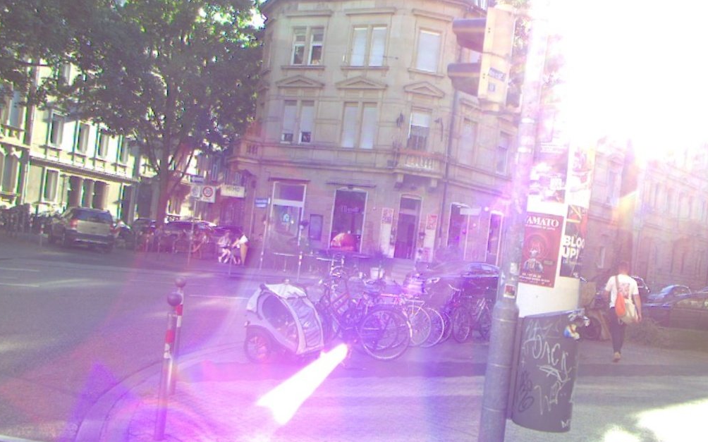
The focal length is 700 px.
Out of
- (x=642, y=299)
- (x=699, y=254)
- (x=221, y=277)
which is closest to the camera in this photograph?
(x=642, y=299)

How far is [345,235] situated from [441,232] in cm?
441

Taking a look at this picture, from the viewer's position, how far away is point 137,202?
5579cm

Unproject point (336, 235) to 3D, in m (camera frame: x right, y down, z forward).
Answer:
(-0.73, 0.63, 32.49)

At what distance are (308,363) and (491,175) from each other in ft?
86.2

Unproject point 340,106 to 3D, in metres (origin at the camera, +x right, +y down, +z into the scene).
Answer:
(-0.56, -5.06, 32.84)

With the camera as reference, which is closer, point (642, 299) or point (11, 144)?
point (642, 299)

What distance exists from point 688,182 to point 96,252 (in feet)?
133

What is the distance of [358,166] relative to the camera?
32.0m

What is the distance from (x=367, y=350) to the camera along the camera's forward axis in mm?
9509

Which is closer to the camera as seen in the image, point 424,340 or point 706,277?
point 424,340

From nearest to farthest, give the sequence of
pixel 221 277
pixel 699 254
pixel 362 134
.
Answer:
1. pixel 221 277
2. pixel 362 134
3. pixel 699 254

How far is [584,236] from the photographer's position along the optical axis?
11921 mm

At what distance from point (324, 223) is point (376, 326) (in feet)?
73.1

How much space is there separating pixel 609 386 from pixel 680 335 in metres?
8.62

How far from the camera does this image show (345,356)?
966cm

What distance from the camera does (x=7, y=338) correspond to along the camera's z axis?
8710 millimetres

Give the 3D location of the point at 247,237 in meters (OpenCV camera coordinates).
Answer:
(-5.33, 0.81, 36.43)

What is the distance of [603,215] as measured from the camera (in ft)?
136

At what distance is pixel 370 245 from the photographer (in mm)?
31344

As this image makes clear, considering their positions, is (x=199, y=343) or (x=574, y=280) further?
(x=574, y=280)

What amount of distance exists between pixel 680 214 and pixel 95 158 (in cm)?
4182

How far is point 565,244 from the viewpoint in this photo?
11.7 metres
